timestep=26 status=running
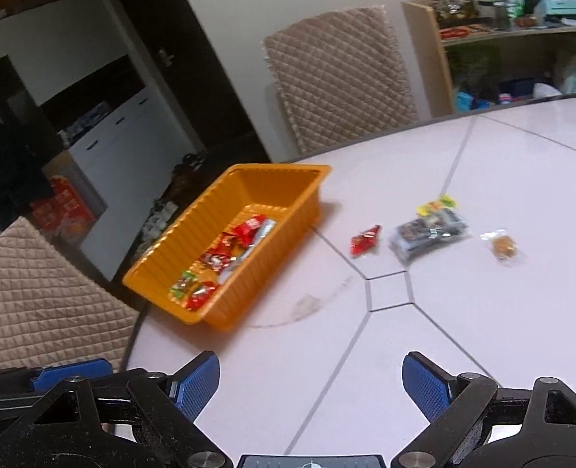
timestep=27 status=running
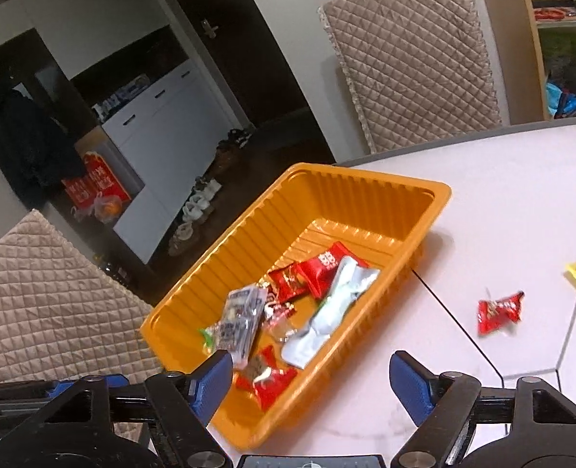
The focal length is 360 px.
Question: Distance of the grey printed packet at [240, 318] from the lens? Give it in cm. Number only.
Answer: 33.7

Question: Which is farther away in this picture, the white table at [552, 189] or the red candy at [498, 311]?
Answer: white table

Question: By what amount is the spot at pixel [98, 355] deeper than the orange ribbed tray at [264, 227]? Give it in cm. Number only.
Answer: 34.4

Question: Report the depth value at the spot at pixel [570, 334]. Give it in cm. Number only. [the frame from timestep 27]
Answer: 20.6

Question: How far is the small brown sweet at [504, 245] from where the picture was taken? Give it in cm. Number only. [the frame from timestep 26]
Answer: 32.6

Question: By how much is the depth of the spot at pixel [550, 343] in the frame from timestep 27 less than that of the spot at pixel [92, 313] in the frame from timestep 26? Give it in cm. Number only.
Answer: 68.9

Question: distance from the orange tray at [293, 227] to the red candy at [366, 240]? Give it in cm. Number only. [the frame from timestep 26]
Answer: 9.8

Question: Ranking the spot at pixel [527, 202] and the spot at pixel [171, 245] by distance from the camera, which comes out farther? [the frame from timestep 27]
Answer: spot at pixel [171, 245]

